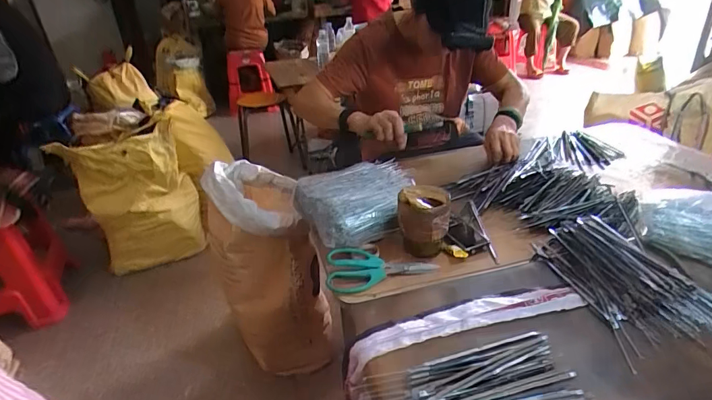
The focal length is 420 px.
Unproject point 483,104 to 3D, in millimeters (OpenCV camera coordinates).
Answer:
(810, -605, 2650)

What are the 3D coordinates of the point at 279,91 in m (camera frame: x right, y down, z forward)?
(-0.397, -0.561, 2.167)

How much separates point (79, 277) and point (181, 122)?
0.743 meters

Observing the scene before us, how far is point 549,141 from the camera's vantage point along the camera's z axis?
1173 mm

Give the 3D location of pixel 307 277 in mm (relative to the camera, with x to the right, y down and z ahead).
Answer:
(-132, 208, 1125)

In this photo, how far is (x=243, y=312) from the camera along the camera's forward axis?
3.952ft

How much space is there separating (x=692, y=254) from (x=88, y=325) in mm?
1825

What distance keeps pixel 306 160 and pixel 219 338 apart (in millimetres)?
1321

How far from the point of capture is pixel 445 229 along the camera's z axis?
71.5 cm

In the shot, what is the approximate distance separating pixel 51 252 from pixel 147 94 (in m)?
1.001

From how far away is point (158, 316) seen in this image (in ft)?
5.171

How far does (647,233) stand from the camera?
29.10 inches

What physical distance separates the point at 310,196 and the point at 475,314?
0.379 metres

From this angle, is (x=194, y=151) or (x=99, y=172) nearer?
(x=99, y=172)

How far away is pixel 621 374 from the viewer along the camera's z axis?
50.1 cm

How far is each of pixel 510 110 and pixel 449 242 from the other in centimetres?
54.1

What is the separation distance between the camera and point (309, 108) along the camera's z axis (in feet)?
3.488

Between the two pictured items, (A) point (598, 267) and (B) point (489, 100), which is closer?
(A) point (598, 267)

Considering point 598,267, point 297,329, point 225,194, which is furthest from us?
point 297,329

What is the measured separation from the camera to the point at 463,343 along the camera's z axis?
1.833ft

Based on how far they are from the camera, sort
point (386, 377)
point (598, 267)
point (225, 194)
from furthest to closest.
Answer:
point (225, 194) → point (598, 267) → point (386, 377)

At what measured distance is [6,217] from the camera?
1294 mm

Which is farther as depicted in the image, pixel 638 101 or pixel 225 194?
pixel 638 101
